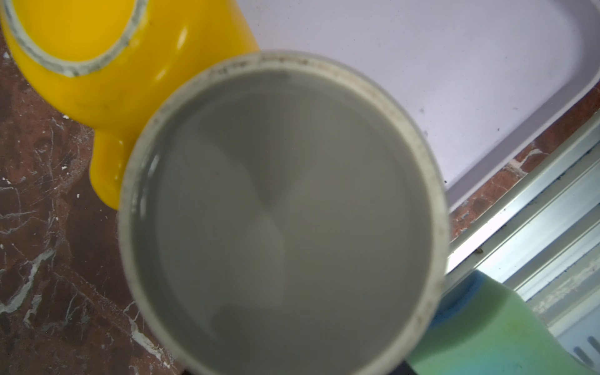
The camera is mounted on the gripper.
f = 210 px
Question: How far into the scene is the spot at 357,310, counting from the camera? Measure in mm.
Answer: Roughly 62 mm.

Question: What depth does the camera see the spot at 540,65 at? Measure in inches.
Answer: It's 5.3 in away.

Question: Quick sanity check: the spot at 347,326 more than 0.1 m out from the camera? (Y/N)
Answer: N

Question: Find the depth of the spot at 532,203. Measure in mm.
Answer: I'd estimate 146 mm.

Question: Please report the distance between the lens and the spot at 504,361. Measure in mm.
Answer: I'd say 123 mm.

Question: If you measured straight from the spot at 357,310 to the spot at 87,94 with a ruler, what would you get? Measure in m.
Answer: They're about 0.107 m apart.

